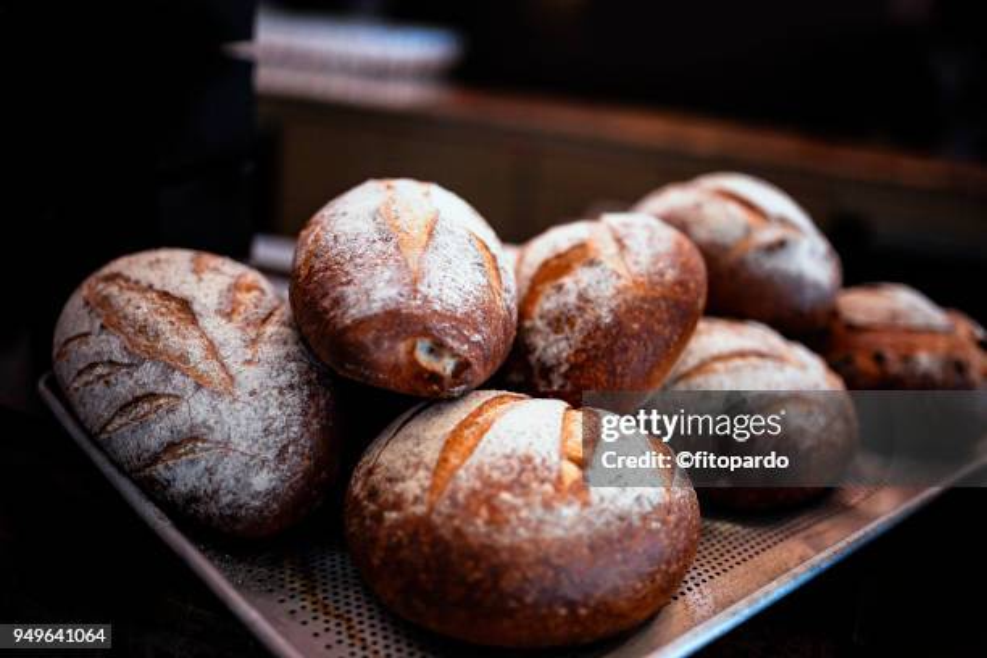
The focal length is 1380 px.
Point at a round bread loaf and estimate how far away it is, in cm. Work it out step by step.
Position in the image: (513, 526)
Edge pixels: (349, 491), (687, 562)
Size in pixels = √((687 − 349)² + (562 − 491)²) = 345 px
Actual size ≈ 20.0 cm
Distance = focal length × actual size ÷ size in pixels = 1380 × 20.0 ÷ 345 = 80.0 cm
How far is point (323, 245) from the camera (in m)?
0.89
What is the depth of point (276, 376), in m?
0.88
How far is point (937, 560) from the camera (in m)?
1.05
